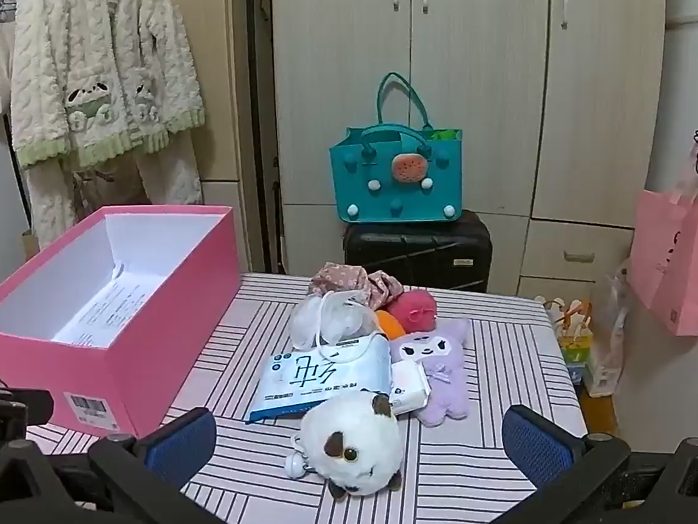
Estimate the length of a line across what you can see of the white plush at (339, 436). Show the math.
Real size ~ 7.7 cm
Endpoints: (301, 420), (402, 464)
Apparent size = sqrt((402 - 301)**2 + (464 - 420)**2) = 110 px
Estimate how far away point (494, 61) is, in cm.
96.4
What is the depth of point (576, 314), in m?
1.210
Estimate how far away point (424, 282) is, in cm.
105.7
